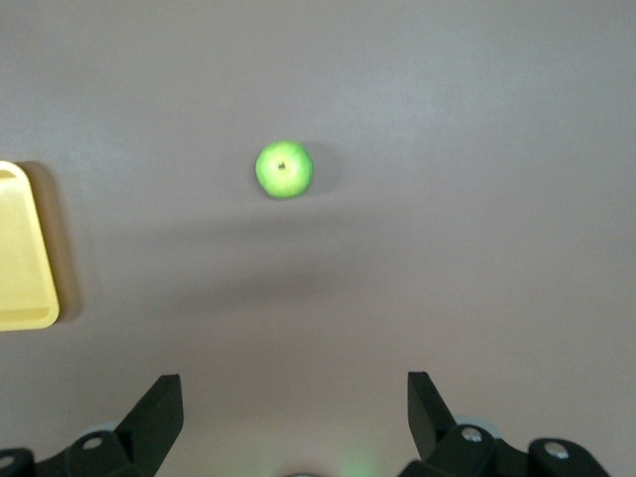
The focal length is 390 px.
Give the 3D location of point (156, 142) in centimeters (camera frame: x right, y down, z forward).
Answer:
(-24.2, -14.3, 56.3)

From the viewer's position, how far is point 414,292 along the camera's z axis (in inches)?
23.00

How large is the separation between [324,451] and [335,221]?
39.9cm

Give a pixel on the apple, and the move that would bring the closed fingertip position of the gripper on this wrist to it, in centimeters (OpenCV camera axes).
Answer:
(283, 170), offset (-3.7, -14.9, 33.1)

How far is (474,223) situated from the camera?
55.6 cm

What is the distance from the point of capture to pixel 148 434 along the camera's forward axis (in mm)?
121

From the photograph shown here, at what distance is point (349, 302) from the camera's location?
59.5cm

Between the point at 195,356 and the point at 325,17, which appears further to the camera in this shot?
the point at 195,356

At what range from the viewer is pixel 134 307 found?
62.2cm

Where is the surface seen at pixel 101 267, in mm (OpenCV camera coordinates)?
(-350, 44, 611)

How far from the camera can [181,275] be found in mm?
605

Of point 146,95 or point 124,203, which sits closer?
point 146,95

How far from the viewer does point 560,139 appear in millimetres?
524

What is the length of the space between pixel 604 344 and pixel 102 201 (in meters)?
0.799

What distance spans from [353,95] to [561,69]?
278mm

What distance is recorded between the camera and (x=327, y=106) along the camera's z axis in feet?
1.760

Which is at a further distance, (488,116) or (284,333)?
(284,333)

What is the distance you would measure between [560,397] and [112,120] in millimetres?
808
